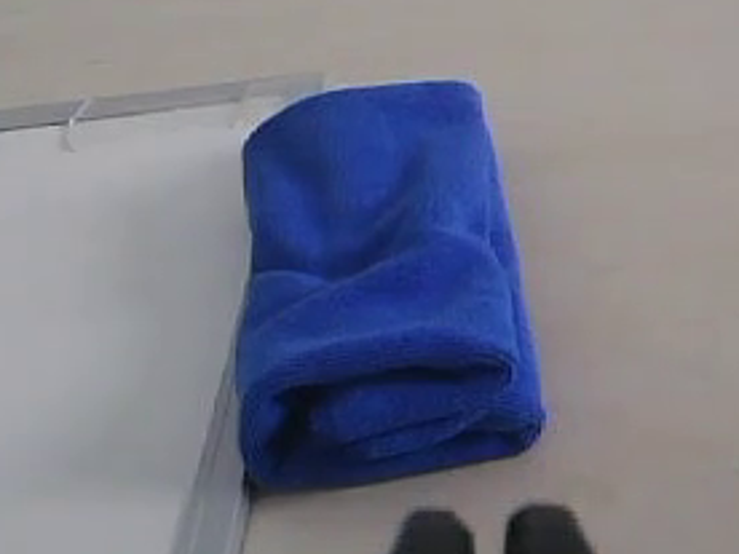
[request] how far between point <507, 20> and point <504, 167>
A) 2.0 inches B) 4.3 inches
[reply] B
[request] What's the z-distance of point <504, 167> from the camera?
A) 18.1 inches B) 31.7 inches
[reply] A
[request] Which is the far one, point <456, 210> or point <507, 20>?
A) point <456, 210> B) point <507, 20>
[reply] B
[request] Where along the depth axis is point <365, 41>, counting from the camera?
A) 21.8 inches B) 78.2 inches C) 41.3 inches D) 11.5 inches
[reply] A
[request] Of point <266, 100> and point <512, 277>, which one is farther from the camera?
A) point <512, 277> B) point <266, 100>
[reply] B
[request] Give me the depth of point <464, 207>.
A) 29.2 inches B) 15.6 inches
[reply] B
